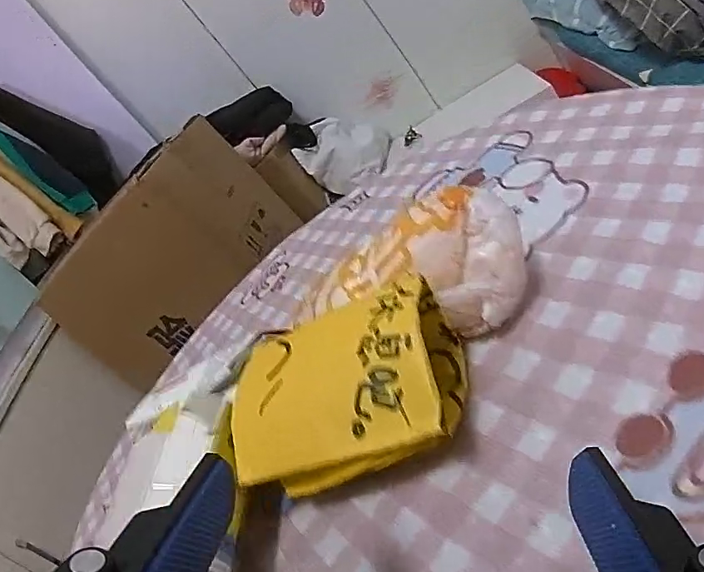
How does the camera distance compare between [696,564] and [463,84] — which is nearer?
[696,564]

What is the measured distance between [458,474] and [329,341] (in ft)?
0.217

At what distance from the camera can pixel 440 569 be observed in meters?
0.140

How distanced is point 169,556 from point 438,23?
1451 mm

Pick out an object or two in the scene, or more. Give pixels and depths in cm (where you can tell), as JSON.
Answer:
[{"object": "crumpled orange-and-clear plastic wrapper", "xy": [467, 271]}, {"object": "pink checked blanket", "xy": [690, 340], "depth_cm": 13.5}, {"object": "folded yellow bag", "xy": [345, 404], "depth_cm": 16.9}]

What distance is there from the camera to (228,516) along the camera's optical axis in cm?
10.4

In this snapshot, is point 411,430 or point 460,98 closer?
point 411,430

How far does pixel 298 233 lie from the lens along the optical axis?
431mm

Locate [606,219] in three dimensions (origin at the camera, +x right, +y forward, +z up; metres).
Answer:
(0.107, 0.199, 0.030)

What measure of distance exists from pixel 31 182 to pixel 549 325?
49.86 inches

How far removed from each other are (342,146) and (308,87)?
10.49 inches

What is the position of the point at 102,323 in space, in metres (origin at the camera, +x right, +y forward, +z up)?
(-0.521, 0.979, -0.070)

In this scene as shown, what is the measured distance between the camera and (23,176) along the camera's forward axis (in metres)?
1.059

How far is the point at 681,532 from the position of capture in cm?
7.0

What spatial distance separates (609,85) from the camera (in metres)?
0.997

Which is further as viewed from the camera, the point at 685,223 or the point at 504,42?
the point at 504,42

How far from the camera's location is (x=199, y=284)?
0.928 metres

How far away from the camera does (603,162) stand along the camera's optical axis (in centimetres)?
22.6
